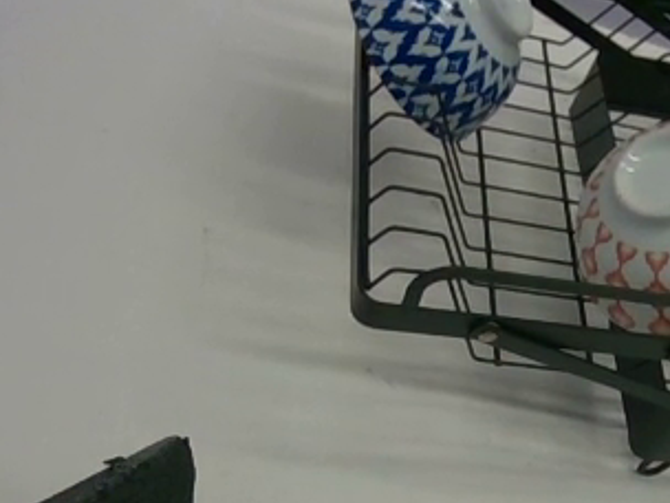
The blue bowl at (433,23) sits 41.4 cm from the camera.
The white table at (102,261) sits 48.5 cm from the camera.
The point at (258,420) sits 44.2 cm from the camera.
